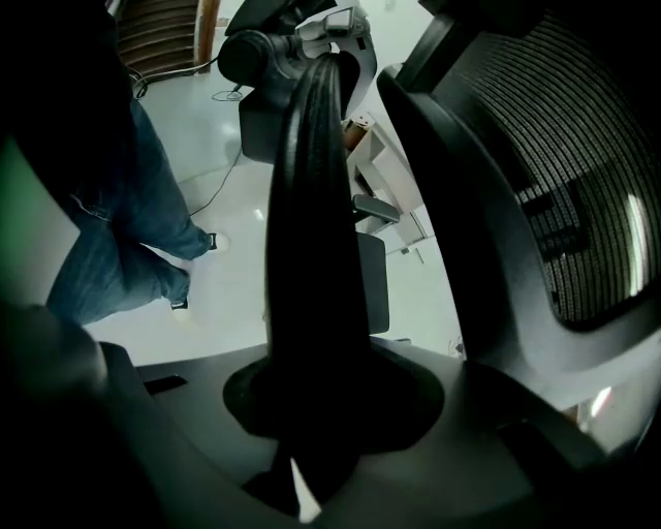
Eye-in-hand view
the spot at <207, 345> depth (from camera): 26.9 inches
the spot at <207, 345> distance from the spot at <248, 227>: 31.4 inches
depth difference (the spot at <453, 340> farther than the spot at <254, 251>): 26.9 inches
